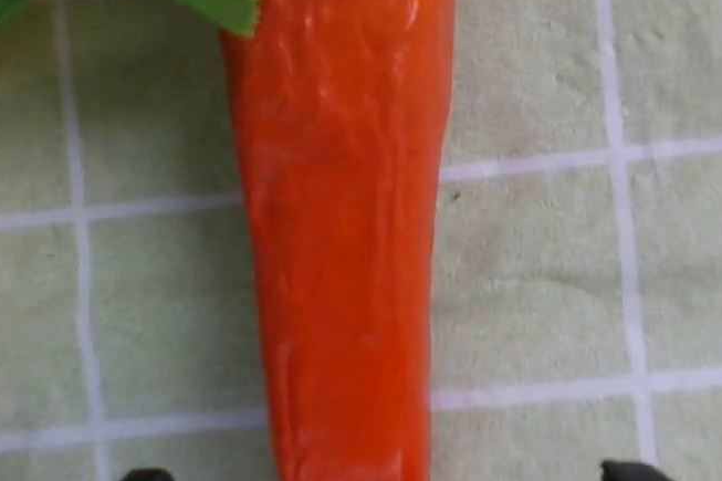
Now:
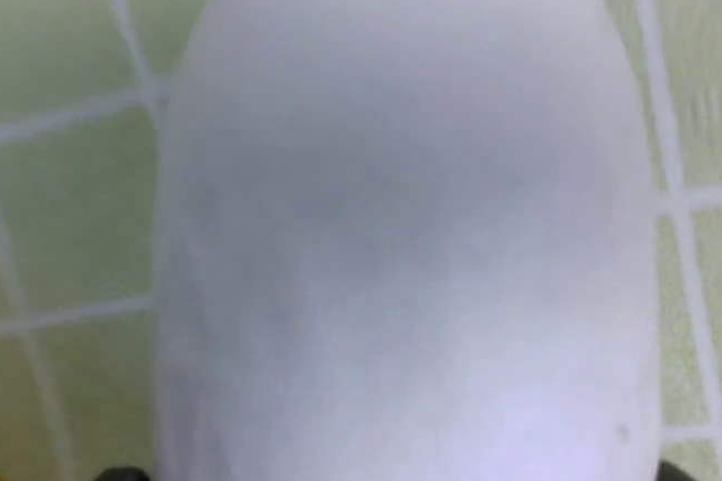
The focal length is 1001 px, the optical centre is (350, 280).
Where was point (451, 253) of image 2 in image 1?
out of view
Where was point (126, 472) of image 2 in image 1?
on the gripper
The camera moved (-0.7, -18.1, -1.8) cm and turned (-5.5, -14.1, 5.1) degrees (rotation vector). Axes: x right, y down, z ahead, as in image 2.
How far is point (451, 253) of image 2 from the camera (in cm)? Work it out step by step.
Match in image 1: out of view, so can't triangulate
Depth by eye ≈ 7.7 cm
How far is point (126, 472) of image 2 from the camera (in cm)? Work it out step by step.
Match in image 1: it moves with the camera, so can't triangulate
Depth by eye ≈ 11.5 cm
